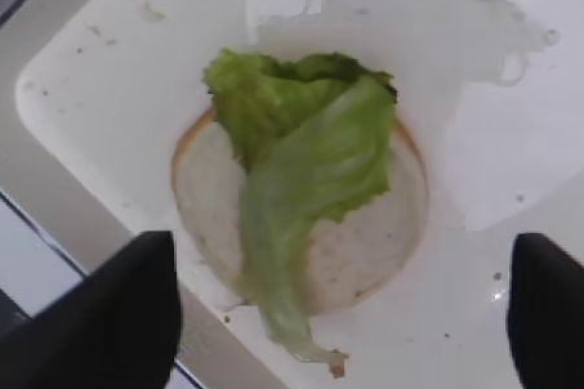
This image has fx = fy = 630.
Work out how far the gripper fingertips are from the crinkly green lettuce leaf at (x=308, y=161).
7.6 cm.

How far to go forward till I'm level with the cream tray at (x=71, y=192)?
12.1 cm.

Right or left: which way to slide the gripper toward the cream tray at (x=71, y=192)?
Left.

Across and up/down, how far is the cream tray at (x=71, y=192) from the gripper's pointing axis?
Left: 10.7 cm / down: 4.8 cm.

